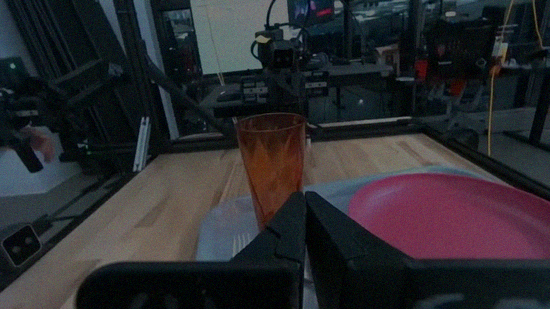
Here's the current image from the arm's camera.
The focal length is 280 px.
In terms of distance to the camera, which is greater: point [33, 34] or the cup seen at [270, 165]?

point [33, 34]

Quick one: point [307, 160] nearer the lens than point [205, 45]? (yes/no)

yes

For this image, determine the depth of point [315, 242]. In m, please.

0.08

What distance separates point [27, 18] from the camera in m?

2.15

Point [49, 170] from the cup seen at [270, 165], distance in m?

3.10

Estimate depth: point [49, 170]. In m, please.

2.57

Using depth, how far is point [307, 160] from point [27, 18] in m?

2.74

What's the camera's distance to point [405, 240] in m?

0.35

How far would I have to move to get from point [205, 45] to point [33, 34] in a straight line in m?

1.38

